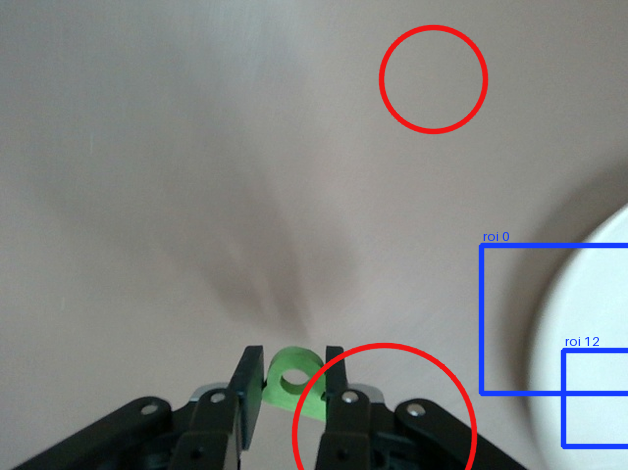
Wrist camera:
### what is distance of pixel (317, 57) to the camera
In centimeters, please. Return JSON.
{"answer_cm": 18.6}

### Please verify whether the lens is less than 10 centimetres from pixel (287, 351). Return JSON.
{"answer": false}

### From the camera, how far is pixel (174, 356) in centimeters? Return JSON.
{"answer_cm": 19.9}

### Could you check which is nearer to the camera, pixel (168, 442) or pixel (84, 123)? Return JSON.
{"answer": "pixel (168, 442)"}

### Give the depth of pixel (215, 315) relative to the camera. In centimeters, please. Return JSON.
{"answer_cm": 19.8}

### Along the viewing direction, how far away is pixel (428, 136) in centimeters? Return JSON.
{"answer_cm": 19.2}

